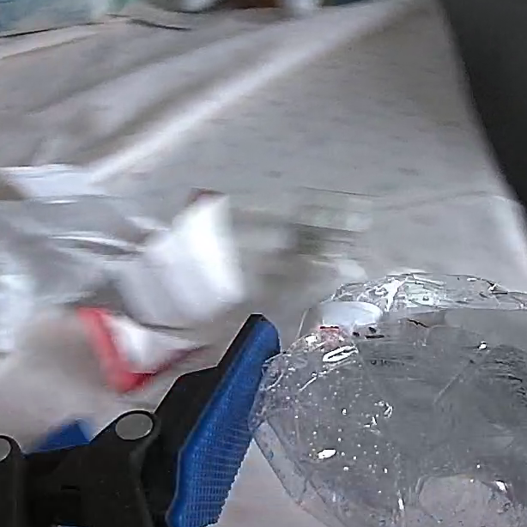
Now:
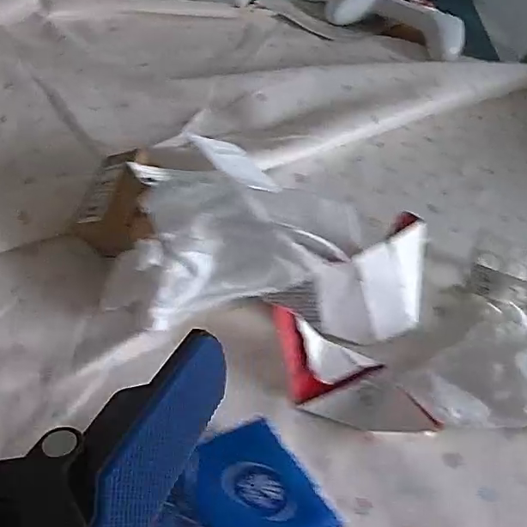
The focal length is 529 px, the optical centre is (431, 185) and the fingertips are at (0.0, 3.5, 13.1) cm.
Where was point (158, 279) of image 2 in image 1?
out of view
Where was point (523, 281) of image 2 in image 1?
[347, 231]
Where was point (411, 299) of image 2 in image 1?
[219, 273]
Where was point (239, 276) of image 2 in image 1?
[44, 288]
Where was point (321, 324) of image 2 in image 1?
[143, 315]
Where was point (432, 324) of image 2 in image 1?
[259, 291]
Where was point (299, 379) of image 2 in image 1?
[115, 373]
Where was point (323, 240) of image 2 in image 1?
[103, 239]
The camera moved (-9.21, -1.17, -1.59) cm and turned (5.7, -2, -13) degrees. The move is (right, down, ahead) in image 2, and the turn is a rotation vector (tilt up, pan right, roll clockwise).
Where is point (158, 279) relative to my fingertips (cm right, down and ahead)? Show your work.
Match in image 1: out of view, so can't triangulate
Depth ~ 18.4 cm
Right of the camera ~ -10.6 cm
Down from the camera ~ 3.6 cm
Offset = (right, down, depth) - fingertips = (-10.6, 3.6, 18.4) - (0.0, 3.5, 13.1) = (-10.6, 0.1, 5.3) cm
Is that point where the fingertips would close? no
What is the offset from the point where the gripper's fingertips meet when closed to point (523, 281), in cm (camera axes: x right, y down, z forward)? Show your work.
Match in image 1: (347, 231)
Lens distortion: small
Corrected for the turn = (347, 231) rotated by (-5.7, 2, 13) degrees = (351, 266)
Parallax in x = 351 - 523 = -172 px
Pixels from centre = 351 - 431 = -80 px
Depth = (focal length * move right - pixels from centre * move ahead) / parallax = (529 * (-9.21) - (-80) * (-1.59)) / (-172) = (-4872.09 - 127.2) / (-172) = -4999.29 / (-172) = 29.1 cm
Right of the camera ~ 5.2 cm
Down from the camera ~ 5.4 cm
Offset = (right, down, depth) - fingertips = (5.2, 5.4, 29.1) - (0.0, 3.5, 13.1) = (5.2, 1.9, 16.0) cm
Is that point where the fingertips would close? no
